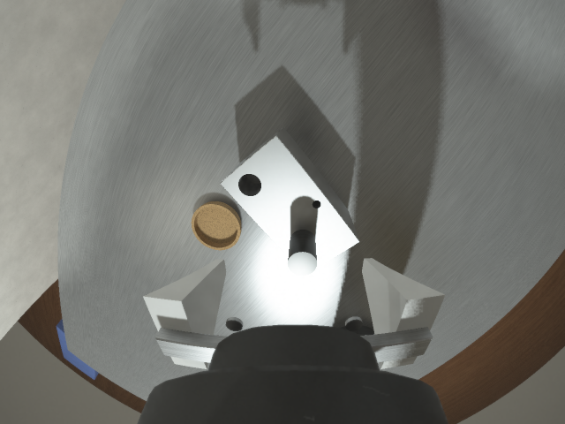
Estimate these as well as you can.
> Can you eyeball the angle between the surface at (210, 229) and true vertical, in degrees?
90°
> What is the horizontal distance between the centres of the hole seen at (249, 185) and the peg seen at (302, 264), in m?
0.06 m
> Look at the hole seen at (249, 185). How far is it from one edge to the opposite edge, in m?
0.02 m
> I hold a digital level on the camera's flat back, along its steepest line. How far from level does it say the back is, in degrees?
25°
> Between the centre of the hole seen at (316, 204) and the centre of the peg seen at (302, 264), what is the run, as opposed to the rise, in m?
0.03 m
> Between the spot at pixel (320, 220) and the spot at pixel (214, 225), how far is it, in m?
0.13 m
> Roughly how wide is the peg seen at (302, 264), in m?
0.02 m
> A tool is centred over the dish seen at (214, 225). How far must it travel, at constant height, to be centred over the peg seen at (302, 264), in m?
0.10 m
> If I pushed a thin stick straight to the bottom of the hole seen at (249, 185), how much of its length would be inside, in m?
0.03 m
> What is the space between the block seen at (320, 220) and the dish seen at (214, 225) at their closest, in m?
0.04 m
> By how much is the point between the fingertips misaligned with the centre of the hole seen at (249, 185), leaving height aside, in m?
0.04 m
